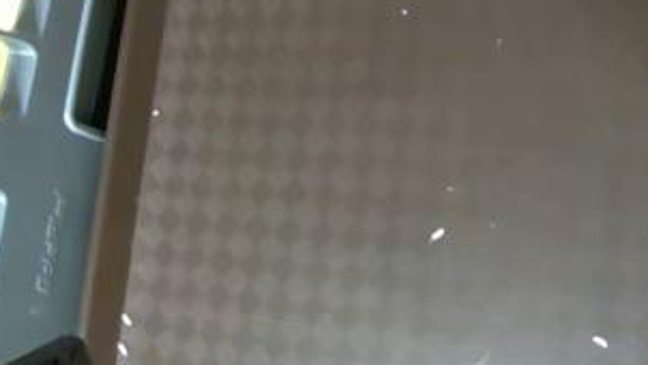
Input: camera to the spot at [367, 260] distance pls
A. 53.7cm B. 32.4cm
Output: B.
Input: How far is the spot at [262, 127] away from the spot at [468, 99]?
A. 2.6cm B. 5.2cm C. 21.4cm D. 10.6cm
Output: D.
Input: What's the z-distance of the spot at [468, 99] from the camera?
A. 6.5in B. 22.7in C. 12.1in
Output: C.
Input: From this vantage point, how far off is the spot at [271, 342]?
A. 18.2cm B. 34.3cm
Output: B.
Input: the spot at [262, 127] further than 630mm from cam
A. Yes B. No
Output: B.
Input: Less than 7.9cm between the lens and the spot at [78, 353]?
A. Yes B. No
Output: B.
